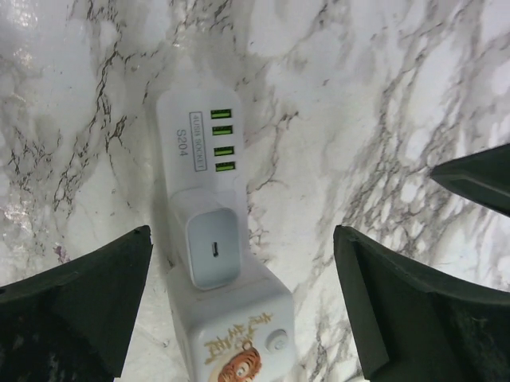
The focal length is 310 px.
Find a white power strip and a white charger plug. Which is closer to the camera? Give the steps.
White power strip: pixel (198, 135), depth ≈ 21.0 cm
White charger plug: pixel (212, 251), depth ≈ 15.4 cm
Depths: 15.4 < 21.0
Answer: white charger plug
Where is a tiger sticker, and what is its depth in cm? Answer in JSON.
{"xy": [246, 364], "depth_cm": 15.7}
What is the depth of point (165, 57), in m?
0.190
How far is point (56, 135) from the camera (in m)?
0.179
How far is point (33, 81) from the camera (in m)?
0.169
